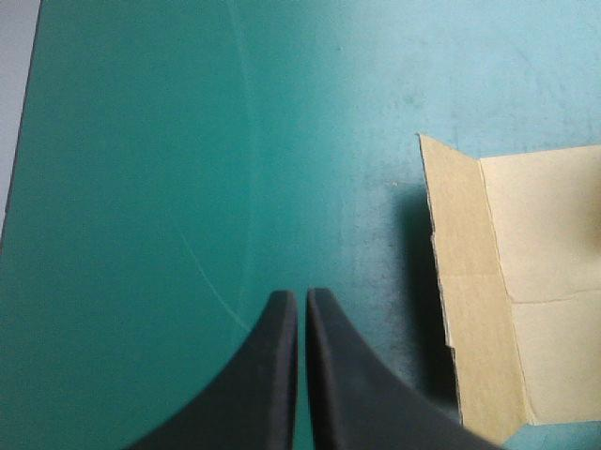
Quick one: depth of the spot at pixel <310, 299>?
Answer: about 4.3 inches
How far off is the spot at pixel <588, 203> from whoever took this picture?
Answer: about 12.8 inches
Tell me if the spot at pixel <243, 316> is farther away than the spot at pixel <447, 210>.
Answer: yes
